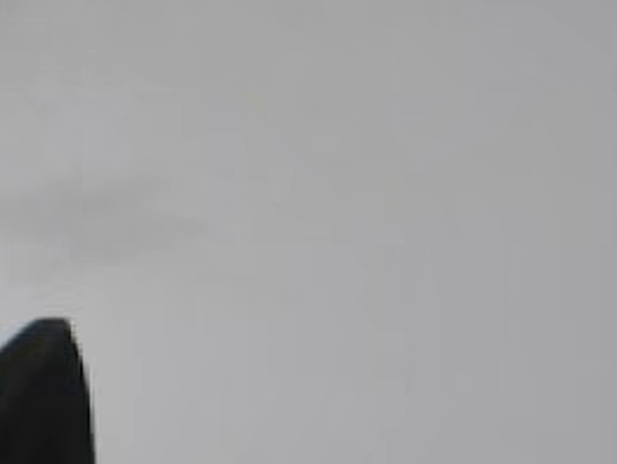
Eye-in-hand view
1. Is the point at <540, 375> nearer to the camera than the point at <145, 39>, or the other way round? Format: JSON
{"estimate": "point at <540, 375>"}
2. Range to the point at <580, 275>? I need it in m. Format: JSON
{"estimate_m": 0.358}
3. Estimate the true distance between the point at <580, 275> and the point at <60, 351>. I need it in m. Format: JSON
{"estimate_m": 0.270}
